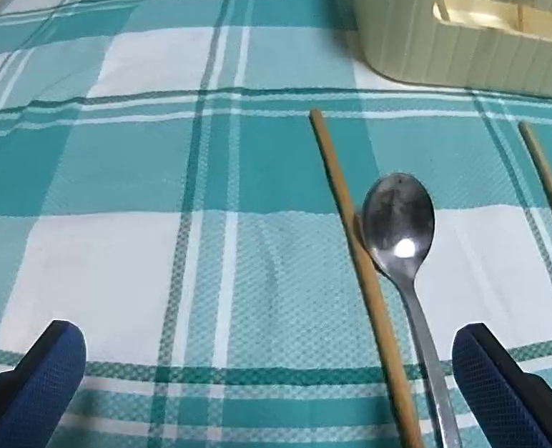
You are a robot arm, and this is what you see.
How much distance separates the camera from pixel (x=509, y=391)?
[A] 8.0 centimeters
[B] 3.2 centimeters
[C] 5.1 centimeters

[A]

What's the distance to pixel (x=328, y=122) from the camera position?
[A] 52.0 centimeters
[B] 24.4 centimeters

[B]

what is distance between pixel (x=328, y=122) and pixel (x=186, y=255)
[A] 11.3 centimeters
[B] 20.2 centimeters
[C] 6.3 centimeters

[A]

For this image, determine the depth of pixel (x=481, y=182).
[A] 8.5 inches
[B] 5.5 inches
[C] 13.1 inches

[A]

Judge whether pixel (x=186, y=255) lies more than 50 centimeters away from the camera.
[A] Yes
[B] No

[B]

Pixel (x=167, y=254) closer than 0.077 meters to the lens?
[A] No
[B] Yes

[A]

